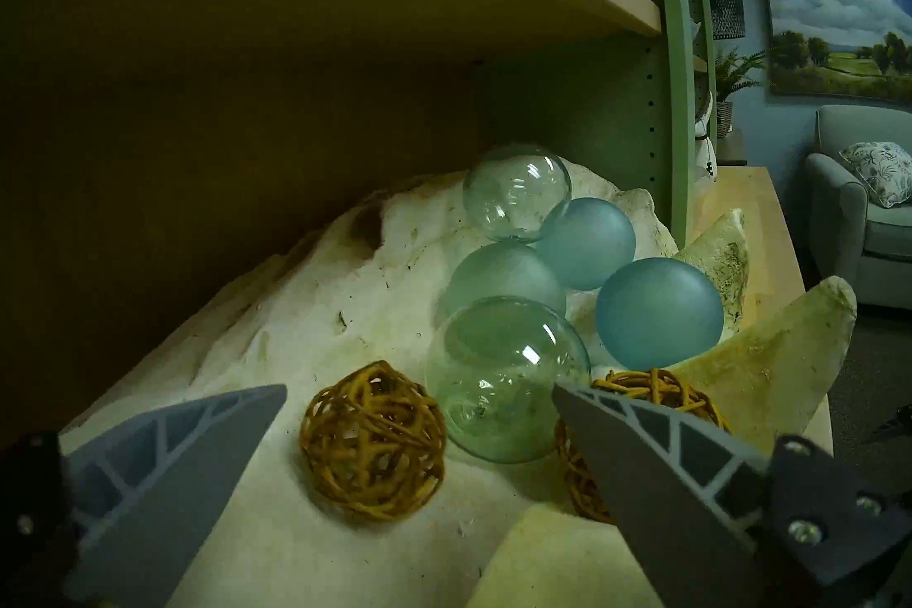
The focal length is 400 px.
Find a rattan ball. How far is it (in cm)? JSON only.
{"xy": [371, 432], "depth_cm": 18.8}
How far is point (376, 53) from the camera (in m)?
0.36
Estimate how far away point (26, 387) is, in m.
0.23
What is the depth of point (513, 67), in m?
0.54
